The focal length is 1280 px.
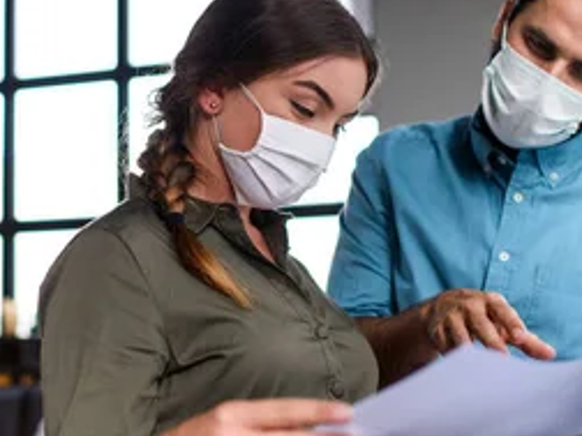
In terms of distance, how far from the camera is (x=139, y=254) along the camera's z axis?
1.11m

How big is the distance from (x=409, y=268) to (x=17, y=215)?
15.4 ft

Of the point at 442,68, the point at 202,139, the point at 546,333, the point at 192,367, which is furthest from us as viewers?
the point at 442,68

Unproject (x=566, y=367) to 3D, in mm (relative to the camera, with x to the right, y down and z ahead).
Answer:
(194, 106, 927)

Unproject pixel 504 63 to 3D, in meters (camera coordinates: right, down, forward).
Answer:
(0.29, -0.21, 1.74)

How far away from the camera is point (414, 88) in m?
5.45

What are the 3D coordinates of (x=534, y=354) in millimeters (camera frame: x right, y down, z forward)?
(202, 113, 1090)

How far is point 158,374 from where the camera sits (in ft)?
3.54

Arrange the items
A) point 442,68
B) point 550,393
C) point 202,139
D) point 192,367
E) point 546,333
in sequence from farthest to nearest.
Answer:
point 442,68
point 546,333
point 202,139
point 192,367
point 550,393

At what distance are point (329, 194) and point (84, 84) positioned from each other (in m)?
1.37

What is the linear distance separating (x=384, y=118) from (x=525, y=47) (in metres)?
3.76

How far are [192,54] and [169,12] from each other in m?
4.82

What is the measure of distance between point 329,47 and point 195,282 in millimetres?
301

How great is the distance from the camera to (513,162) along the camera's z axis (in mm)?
1770

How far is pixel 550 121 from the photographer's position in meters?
1.72

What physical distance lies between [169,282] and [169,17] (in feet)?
16.6

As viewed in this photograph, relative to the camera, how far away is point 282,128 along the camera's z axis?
130 centimetres

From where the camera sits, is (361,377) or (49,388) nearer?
(49,388)

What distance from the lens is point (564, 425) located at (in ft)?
3.50

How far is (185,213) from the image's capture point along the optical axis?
1.22 meters

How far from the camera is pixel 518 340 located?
112 centimetres

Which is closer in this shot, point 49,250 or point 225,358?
point 225,358

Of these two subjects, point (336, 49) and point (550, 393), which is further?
point (336, 49)
